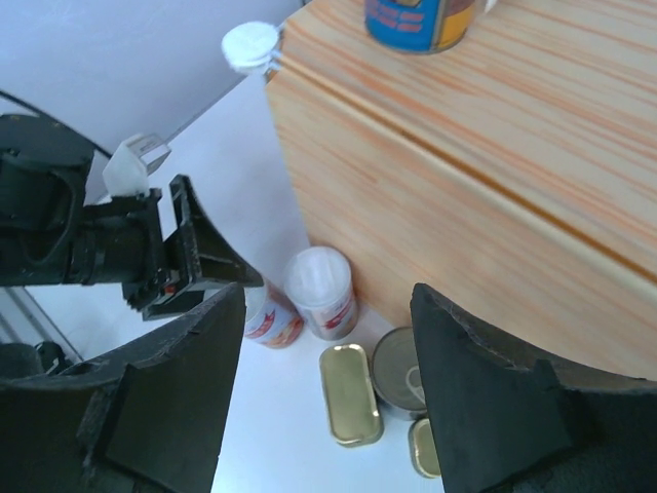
(1) Comparing the gripper with the gold tin at <354, 418>, is the gripper the one farther to the right? True or false?
Solution: false
(2) Is the direct distance between the white-lidded can at <318, 287> and the gripper's fingertips at most 500 mm? True or false?
Solution: true
(3) To bring the gold tin at <354, 418> over to the white-lidded can at <318, 287>, does the robot need to move it down or up in the image?
Solution: up
